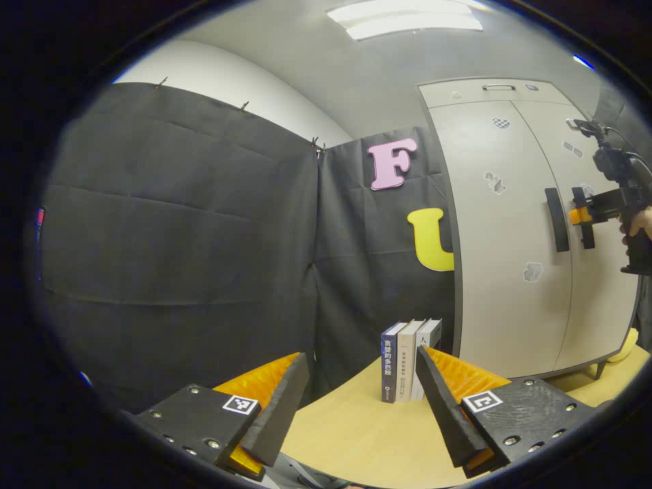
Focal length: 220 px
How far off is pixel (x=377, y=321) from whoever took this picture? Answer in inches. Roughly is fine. Roughly 40 in from the viewpoint.
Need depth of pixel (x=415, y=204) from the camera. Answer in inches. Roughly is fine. Around 39 in.
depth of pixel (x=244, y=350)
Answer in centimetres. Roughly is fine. Somewhere near 74 cm.
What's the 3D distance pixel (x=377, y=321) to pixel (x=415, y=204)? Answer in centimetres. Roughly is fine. 70 cm
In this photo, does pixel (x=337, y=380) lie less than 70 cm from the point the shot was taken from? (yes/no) no
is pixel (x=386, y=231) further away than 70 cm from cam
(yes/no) yes
